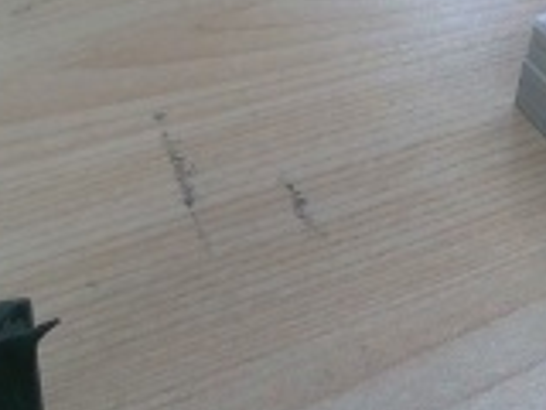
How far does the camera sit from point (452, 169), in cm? 15.9
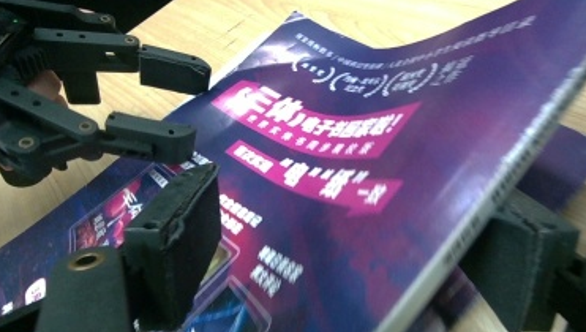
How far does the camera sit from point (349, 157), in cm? 14.1
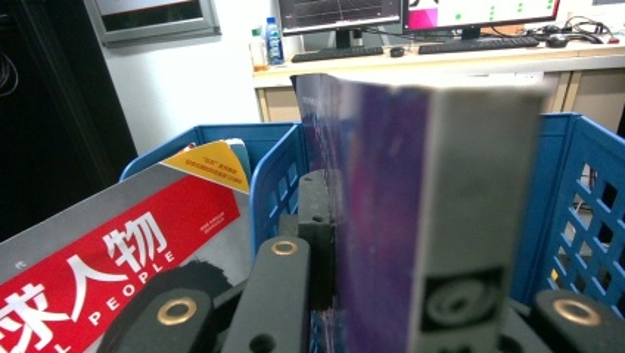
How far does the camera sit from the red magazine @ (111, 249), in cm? 17.2
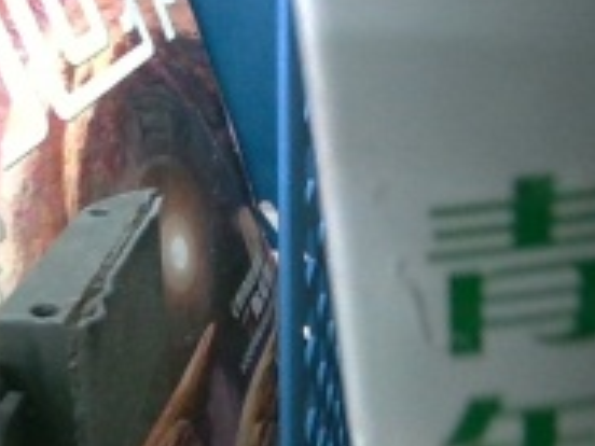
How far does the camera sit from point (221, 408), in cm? 20.5
